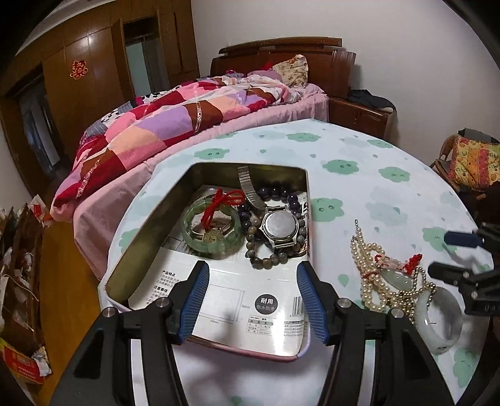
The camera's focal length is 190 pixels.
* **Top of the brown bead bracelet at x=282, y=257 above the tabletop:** 1.6 cm
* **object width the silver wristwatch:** 3.8 cm
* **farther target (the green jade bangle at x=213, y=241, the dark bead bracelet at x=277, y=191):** The dark bead bracelet
